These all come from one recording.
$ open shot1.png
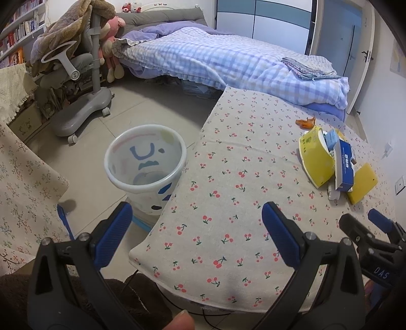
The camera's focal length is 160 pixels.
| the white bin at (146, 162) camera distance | 18.2 inches |
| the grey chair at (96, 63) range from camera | 33.1 inches |
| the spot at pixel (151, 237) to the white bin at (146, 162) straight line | 11.3 inches |
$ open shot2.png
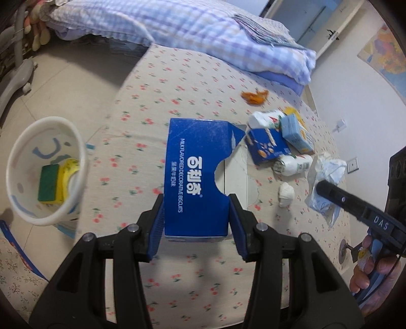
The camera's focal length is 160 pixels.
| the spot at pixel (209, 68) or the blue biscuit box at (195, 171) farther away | The spot at pixel (209, 68) |
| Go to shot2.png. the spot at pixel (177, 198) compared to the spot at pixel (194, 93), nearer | The spot at pixel (177, 198) |
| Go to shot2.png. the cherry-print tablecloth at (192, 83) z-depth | 11.6 inches |
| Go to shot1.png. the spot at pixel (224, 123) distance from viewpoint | 15.1 inches |
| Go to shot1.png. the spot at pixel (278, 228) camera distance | 3.2 inches |
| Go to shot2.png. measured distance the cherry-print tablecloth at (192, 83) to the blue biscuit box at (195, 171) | 9.7 inches |
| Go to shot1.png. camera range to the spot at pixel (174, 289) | 6.1 inches |
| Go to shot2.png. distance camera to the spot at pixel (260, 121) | 10.5 inches |
